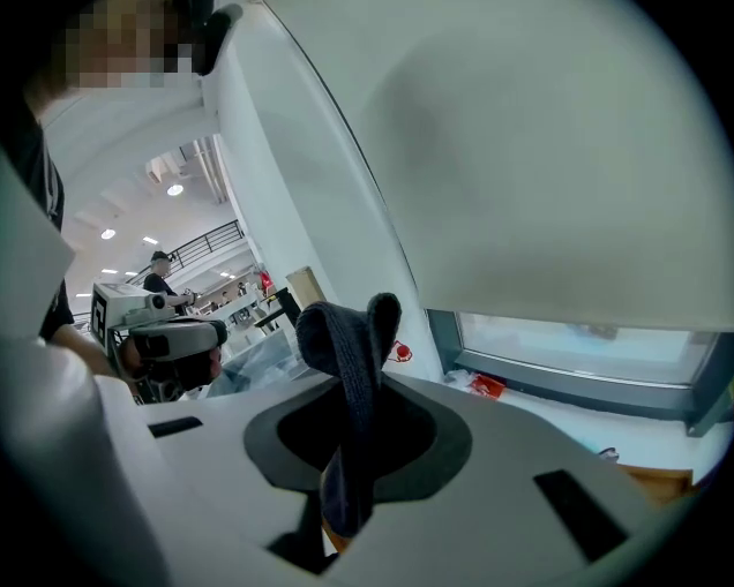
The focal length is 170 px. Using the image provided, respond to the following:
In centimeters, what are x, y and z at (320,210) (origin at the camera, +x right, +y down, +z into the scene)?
(-11.0, -19.6, 37.7)

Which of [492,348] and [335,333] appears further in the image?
[492,348]

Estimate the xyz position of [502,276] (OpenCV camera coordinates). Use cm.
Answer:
(25.8, -3.2, 28.1)

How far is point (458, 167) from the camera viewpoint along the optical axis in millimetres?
246

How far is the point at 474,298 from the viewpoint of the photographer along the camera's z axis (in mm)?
355

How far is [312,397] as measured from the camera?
0.242 ft

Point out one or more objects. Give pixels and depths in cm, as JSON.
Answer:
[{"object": "dark cloth", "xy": [346, 333], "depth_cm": 9.0}]

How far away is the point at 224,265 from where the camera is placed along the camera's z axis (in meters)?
5.522

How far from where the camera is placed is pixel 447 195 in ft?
0.961

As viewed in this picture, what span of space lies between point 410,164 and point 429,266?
0.800 ft

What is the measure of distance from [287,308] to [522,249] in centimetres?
63.6

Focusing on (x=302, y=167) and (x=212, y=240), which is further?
(x=212, y=240)

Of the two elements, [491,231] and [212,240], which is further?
[212,240]

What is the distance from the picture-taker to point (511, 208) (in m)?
0.214

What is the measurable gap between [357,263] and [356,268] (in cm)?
1.2

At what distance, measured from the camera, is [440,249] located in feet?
1.217

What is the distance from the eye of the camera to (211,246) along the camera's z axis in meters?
5.215

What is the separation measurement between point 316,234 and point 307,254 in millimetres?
70
